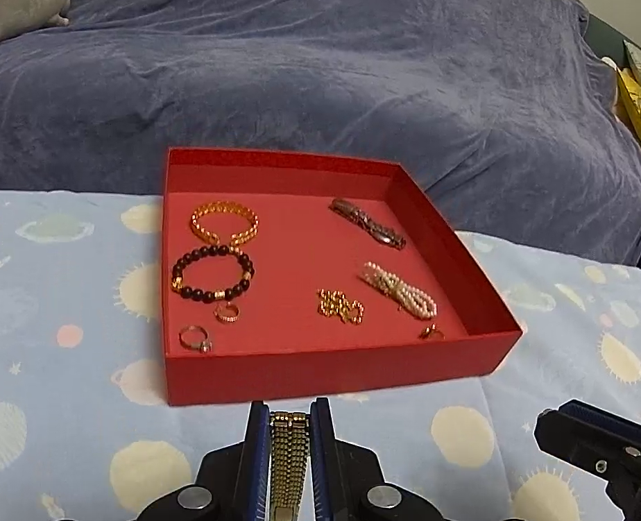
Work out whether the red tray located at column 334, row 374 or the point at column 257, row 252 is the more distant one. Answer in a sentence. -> My answer is the point at column 257, row 252.
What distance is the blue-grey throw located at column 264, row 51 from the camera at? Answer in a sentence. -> The depth is 89.3 centimeters.
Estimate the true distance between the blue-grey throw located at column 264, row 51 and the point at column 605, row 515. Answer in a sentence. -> It's about 99.6 centimeters.
